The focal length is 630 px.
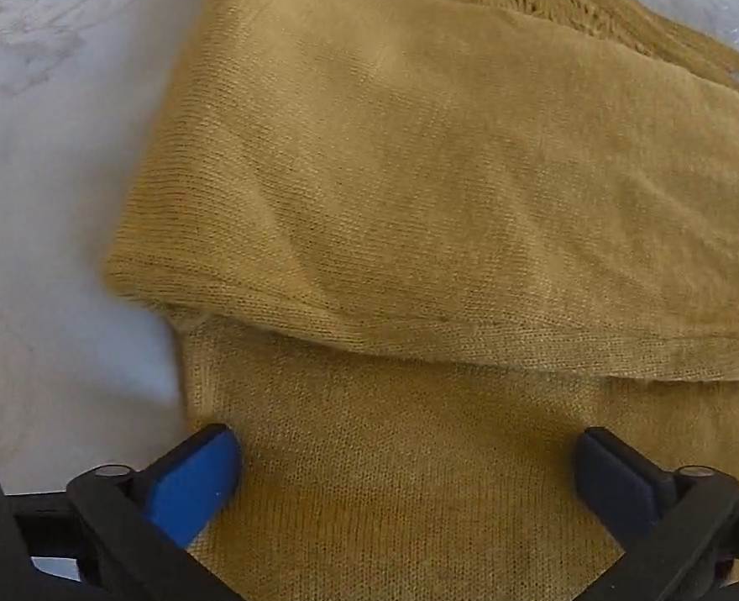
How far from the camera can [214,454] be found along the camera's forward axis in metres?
0.122

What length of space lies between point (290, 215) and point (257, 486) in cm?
6.4

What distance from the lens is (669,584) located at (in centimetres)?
6.5

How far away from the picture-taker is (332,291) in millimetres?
146

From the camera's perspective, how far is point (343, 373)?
0.481 feet

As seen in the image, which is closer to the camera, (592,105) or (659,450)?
(659,450)

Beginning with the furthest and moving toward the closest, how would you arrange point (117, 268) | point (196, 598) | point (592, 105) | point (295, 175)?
point (592, 105) → point (295, 175) → point (117, 268) → point (196, 598)

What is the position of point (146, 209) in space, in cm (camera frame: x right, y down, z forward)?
(-5.2, -2.1, 13.9)

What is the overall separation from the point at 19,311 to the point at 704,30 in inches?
10.90

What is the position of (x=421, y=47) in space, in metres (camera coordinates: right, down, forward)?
(0.016, -0.080, 0.187)

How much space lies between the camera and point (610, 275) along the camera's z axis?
157 millimetres

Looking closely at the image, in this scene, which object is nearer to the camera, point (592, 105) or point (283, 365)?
point (283, 365)

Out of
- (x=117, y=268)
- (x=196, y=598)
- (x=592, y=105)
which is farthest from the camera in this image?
(x=592, y=105)

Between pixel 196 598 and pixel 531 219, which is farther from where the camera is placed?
pixel 531 219

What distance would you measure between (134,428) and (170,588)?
3.20 inches

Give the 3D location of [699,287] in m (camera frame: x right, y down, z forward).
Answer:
(0.093, -0.004, 0.160)

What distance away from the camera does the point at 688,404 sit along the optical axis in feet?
0.496

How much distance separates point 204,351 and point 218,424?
1.8 cm

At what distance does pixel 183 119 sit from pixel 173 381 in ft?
0.214

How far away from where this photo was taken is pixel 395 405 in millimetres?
144

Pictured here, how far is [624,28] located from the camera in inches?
8.05

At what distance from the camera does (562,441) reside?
0.140 m
